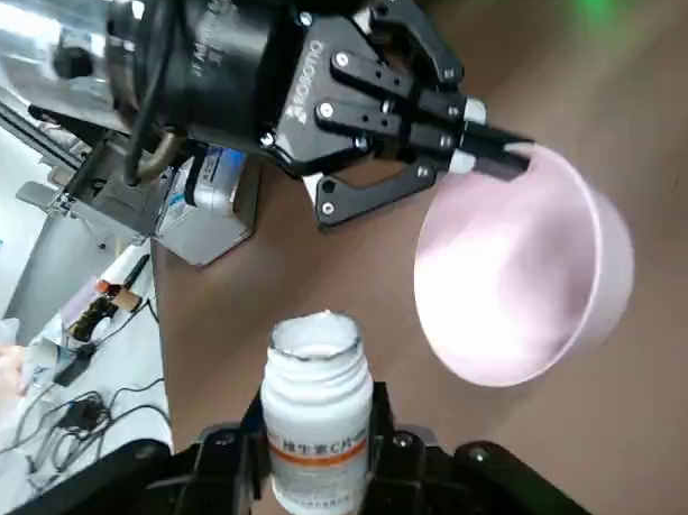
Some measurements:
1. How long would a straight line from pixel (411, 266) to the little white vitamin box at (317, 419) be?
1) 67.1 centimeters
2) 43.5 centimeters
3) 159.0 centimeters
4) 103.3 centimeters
2
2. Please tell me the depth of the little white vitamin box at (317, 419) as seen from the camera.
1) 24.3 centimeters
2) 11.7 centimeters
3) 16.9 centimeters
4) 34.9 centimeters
2
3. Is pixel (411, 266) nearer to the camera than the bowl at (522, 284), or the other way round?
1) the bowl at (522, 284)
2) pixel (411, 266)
1
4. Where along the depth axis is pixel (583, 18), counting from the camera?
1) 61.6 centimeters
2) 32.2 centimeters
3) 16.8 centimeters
1
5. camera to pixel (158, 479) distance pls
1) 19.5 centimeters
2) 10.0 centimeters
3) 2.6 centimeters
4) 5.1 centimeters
2
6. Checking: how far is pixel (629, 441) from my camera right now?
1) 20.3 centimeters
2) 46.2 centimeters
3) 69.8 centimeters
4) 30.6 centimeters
4
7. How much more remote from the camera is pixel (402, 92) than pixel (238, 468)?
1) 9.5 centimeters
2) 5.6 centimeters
1
